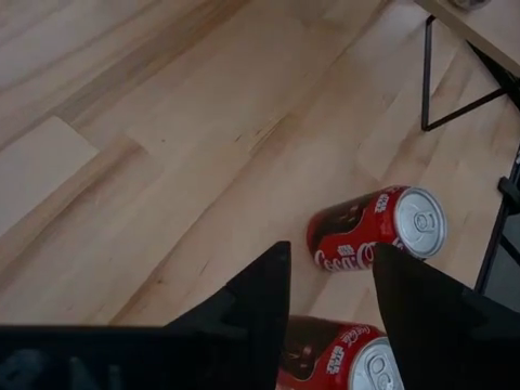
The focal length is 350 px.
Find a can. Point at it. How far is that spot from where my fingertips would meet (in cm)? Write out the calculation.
Where the fingertips would meet: pixel (335, 259), depth ≈ 11.0 cm
Can: pixel (394, 216), depth ≈ 25.6 cm
Ahead = object depth - fingertip depth = 25.6 - 11.0 = 14.6 cm
Right of the fingertips ≈ 5.7 cm
Down from the fingertips ≈ -0.6 cm
Total distance = √(ahead² + right² + down²) = √(14.6² + 5.7² + (-0.6)²) = 15.7 cm
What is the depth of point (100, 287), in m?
0.26
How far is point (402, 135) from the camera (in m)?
0.46
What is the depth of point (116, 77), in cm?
29.6
